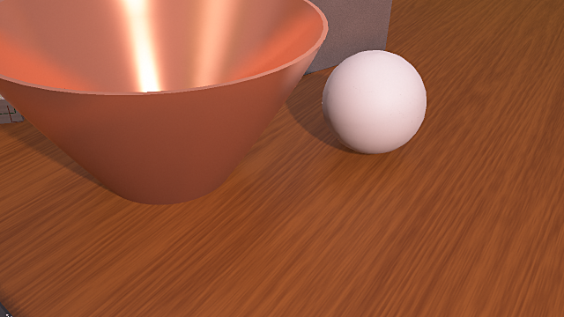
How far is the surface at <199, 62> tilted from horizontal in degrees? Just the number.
60
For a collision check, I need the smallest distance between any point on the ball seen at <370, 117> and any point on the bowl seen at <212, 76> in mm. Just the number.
26
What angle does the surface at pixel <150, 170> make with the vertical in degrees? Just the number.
30
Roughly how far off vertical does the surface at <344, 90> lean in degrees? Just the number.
28
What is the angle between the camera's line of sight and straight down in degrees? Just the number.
57
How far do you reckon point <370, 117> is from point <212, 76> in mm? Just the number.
97
